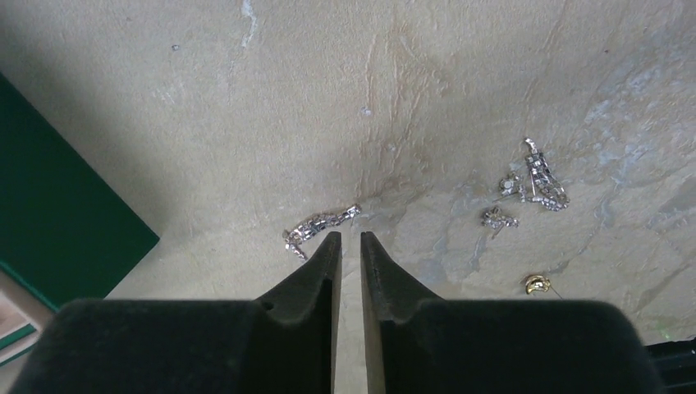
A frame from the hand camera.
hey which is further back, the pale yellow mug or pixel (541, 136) I can't spot any pale yellow mug.
If I drew a straight line from pixel (267, 206) to pixel (311, 18), how long would it be, in centimetres? Estimated: 8.4 cm.
How far from the camera would you say the small gold earring is, in centimetres? Around 18.4 cm.
